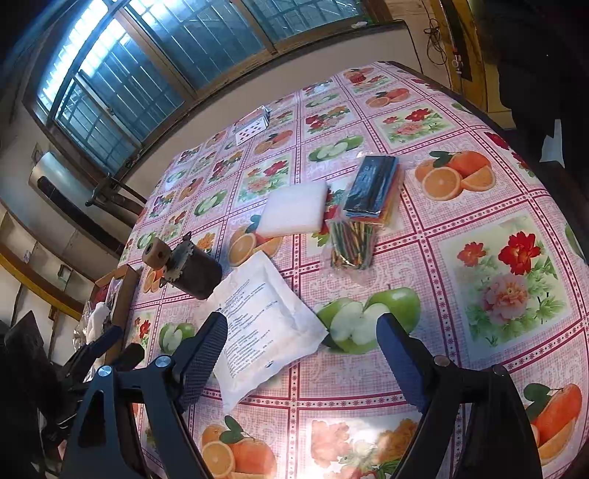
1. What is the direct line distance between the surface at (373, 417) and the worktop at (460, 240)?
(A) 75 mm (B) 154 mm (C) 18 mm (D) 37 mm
B
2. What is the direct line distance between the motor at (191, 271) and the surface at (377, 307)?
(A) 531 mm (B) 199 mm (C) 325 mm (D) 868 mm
B
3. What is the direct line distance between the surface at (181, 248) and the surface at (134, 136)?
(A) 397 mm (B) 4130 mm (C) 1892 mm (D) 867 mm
C
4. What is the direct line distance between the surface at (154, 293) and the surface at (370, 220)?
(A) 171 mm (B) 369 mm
B
